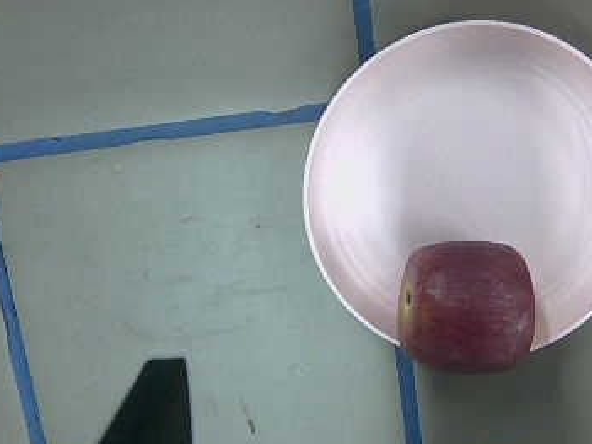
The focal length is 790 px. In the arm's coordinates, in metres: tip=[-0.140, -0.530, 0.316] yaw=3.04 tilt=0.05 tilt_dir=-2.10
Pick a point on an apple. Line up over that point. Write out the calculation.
Apple: pixel (469, 304)
Where the gripper would land: (389, 165)
Error right in the image ≈ 0.039 m
Error up in the image ≈ -0.062 m
Image right, in the arm's axes = (cos(yaw), sin(yaw)) = (cos(3.04), sin(3.04)) = (-0.995, 0.101)
Image up, in the arm's axes = (-sin(yaw), cos(yaw)) = (-0.101, -0.995)
Move = error right × image right + error up × image up = 0.039 × (-0.995, 0.101) + (-0.062) × (-0.101, -0.995) = (-0.033, 0.066) m
Target = tip + move = (-0.140, -0.530) + (-0.033, 0.066) = (-0.173, -0.464) m
Length of the move = √((-0.033)² + 0.066²) = 0.074 m
Lined up to begin with (within 0.02 m)? 0.074 ≥ 0.02, so no
